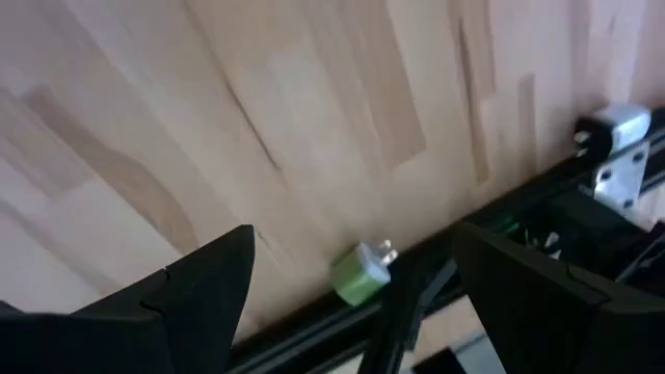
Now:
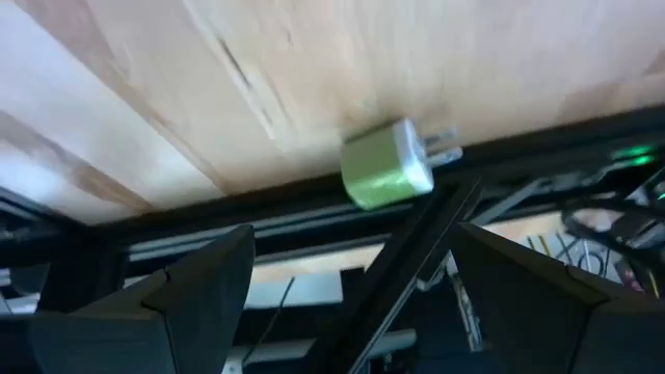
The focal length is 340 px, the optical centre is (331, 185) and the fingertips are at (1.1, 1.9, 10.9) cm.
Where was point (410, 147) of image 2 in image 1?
[368, 259]
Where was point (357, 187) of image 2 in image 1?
[345, 290]
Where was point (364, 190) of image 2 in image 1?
[349, 291]
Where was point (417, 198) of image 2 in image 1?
[383, 291]
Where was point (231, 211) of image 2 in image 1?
[266, 338]
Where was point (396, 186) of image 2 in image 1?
[367, 284]
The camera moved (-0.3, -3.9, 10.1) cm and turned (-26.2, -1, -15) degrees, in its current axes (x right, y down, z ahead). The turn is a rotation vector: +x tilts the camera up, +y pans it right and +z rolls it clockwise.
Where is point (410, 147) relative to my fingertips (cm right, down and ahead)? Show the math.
In image 1: (368, 259)
Lens distortion: small
Without the rotation = (368, 259) rotated by (26.2, 1, 15) degrees = (374, 111)
Shift in x = 374 - 410 = -36 px
Pixels from centre = 374 - 331 = 43 px
Depth = (focal length · move right - pixels from centre · move ahead) / shift = (340 · (-0.3) - 43 · 10.1) / (-36) = (-102 - 434.3) / (-36) = -536.3 / (-36) = 14.9 cm
Right of the camera = (x - centre x) · depth / focal length = (410 - 331) · 14.9 / 340 = 3.5 cm
Down from the camera = (y - centre y) · depth / focal length = (147 - 185) · 14.9 / 340 = -1.7 cm
Offset = (right, down, depth) - fingertips = (3.5, -1.7, 14.9) - (1.1, 1.9, 10.9) = (2.4, -3.6, 4.0) cm
If I closed now, would that point be between the fingertips? no
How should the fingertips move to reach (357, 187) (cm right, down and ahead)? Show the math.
In image 1: (345, 290)
Lens distortion: small
Without the rotation = (345, 290) rotated by (26.2, 1, 15) degrees = (344, 133)
Shift in y = 133 - 187 = -54 px
Pixels from centre = 133 - 185 = -52 px
Depth = (focal length · move down - pixels from centre · move ahead) / shift = (340 · (-3.9) - (-52) · 10.1) / (-54) = (-1326 - (-525.2)) / (-54) = -800.8 / (-54) = 14.8 cm
Right of the camera = (x - centre x) · depth / focal length = (357 - 331) · 14.8 / 340 = 1.1 cm
Down from the camera = (y - centre y) · depth / focal length = (187 - 185) · 14.8 / 340 = 0.1 cm
Offset = (right, down, depth) - fingertips = (1.1, 0.1, 14.8) - (1.1, 1.9, 10.9) = (0.0, -1.8, 3.9) cm
If I closed now, would that point be between the fingertips? no
